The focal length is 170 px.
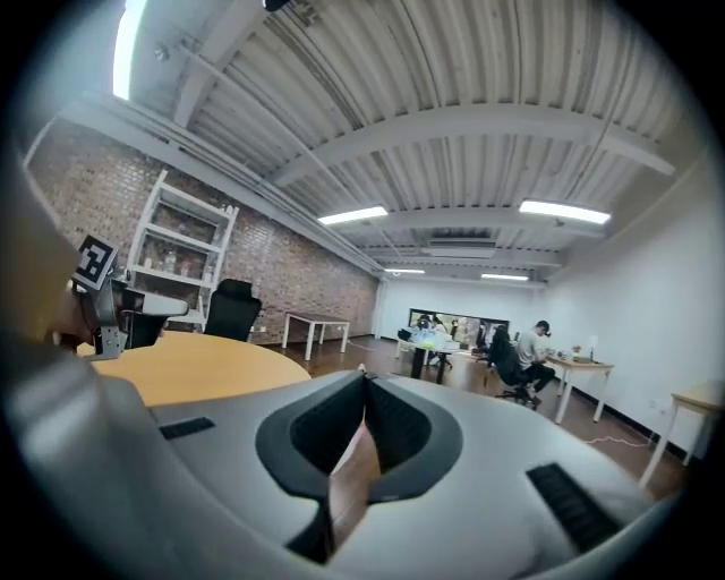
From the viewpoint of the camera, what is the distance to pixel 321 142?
5.518 ft

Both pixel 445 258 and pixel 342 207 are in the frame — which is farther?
pixel 445 258

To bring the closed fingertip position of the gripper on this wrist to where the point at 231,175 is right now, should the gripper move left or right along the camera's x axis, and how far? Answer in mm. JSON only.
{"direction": "left", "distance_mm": 1803}

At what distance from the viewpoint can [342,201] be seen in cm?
294.6

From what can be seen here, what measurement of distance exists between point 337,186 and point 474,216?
2248mm

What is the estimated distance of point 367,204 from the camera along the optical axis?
293.9 cm

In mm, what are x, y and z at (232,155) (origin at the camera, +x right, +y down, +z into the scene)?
(-1973, -1991, 1813)

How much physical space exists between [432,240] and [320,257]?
2.53m

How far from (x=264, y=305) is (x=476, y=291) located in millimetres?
5444

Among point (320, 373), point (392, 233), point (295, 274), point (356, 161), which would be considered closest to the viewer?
point (356, 161)

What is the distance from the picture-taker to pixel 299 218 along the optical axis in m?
2.93

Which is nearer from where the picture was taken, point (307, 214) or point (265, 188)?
point (265, 188)

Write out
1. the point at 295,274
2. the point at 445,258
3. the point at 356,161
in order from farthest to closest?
the point at 445,258
the point at 295,274
the point at 356,161

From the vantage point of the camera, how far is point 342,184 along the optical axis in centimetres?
245.6

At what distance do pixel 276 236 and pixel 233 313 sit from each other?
201.3 cm

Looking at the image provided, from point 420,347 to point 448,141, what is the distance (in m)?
2.33

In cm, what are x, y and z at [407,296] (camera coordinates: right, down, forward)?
(140.9, 26.3, 552.8)

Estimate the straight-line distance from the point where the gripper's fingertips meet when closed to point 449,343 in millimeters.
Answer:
2265

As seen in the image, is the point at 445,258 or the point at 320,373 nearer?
the point at 320,373

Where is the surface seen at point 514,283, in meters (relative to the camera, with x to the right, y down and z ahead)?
(4.256, -0.126, 3.946)

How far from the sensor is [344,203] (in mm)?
3015

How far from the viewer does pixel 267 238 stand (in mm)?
2701

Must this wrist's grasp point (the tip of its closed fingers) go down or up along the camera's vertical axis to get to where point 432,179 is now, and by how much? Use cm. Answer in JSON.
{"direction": "up", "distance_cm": 152.9}

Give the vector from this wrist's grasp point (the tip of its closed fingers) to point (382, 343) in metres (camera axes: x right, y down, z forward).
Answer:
(0.579, 1.710, 5.171)

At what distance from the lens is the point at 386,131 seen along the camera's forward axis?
50.41 inches

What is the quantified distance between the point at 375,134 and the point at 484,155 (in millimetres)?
1243

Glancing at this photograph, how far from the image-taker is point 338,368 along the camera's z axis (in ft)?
8.81
